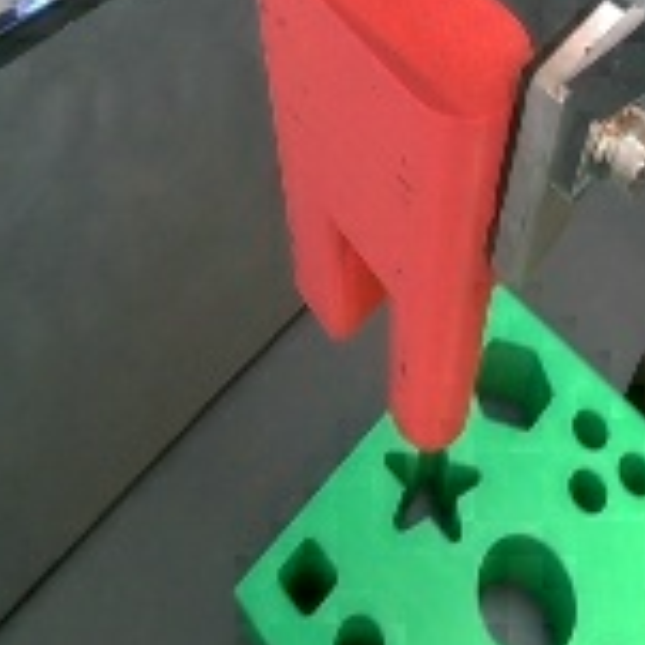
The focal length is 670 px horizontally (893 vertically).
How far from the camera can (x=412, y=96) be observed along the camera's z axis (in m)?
0.113

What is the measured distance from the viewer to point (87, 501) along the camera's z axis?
1.428ft

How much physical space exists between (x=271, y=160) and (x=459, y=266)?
14.64 inches

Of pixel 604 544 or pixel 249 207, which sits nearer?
pixel 604 544

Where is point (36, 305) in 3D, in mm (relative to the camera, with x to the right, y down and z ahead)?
(-173, -9, 415)

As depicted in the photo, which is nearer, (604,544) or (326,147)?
(326,147)

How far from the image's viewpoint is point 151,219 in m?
0.449

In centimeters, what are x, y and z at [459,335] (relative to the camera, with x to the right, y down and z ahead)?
(3.2, 0.2, 15.5)

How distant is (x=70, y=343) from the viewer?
1.399 ft

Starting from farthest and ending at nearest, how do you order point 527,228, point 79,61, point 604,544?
1. point 79,61
2. point 604,544
3. point 527,228

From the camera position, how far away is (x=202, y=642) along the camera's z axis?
1.335 feet

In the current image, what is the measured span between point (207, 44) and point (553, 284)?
0.296 m

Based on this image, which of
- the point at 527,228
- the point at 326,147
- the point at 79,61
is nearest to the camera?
the point at 527,228

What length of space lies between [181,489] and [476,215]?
0.361 m

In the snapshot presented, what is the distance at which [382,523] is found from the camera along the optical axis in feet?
1.254

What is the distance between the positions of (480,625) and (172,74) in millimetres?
323

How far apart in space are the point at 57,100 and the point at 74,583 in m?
0.224

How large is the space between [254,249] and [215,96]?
86mm

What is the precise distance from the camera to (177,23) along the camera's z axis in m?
0.455

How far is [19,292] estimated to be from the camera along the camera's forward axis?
410 millimetres

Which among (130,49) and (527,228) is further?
(130,49)

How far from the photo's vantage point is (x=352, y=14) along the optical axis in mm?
121

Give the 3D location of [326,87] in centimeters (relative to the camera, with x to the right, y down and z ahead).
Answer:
(0.1, -3.6, 13.6)
